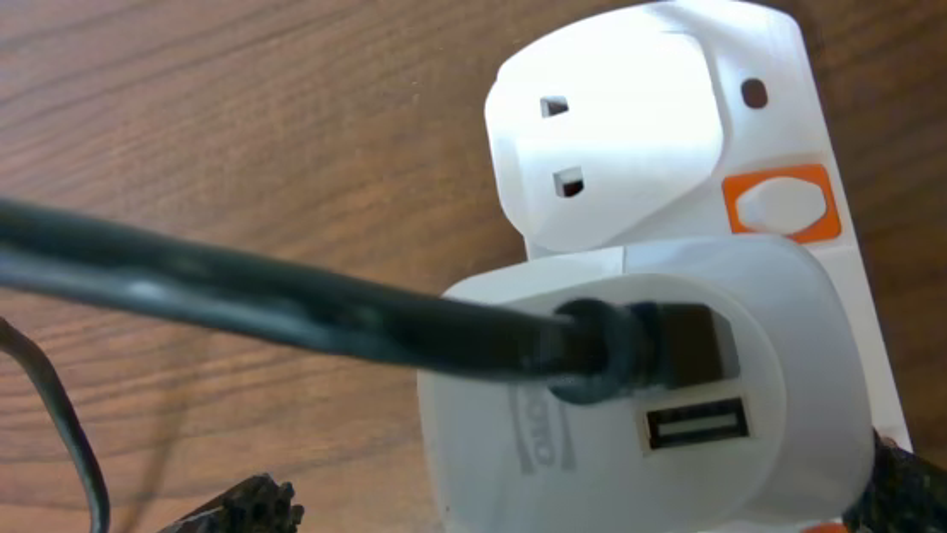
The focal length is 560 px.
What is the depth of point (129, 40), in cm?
20.9
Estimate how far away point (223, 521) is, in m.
0.080
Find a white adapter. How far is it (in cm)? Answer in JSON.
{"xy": [746, 446], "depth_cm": 7.4}
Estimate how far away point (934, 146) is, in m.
0.125
